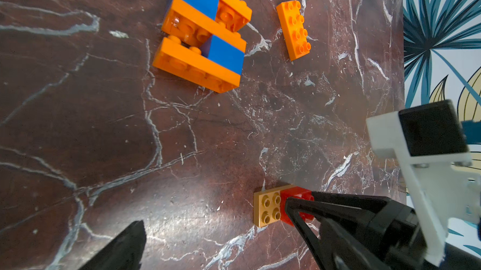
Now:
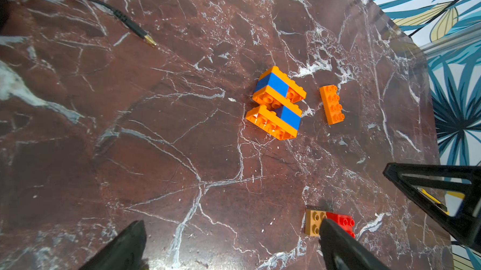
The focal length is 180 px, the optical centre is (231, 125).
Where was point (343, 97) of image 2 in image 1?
[309, 19]
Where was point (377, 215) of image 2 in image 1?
[345, 158]
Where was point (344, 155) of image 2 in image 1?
[310, 98]
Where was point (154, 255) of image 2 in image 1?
out of view
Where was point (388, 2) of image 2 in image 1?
out of view
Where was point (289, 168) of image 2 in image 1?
[238, 130]
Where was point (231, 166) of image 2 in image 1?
[138, 150]
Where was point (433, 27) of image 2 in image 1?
out of view
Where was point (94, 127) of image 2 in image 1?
out of view
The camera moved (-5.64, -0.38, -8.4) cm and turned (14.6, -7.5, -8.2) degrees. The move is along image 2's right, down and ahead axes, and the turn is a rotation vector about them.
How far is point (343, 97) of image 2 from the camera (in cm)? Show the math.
In image 1: (309, 19)
Lens distortion: small, but non-square pixels can throw off triangulation
Depth by eye: about 35.2 cm
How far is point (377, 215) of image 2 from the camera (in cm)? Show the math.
In image 1: (345, 158)
Lens distortion: small, but non-square pixels can throw off triangulation
Depth by eye: about 34.4 cm
